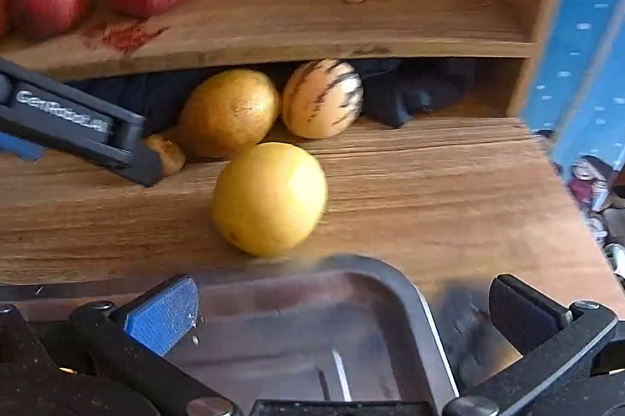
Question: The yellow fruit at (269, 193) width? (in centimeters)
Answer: My estimate is 5.5 centimetres.

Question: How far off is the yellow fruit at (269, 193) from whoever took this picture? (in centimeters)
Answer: The depth is 21.5 centimetres.

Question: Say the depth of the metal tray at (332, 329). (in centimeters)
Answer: Depth: 21.2 centimetres.

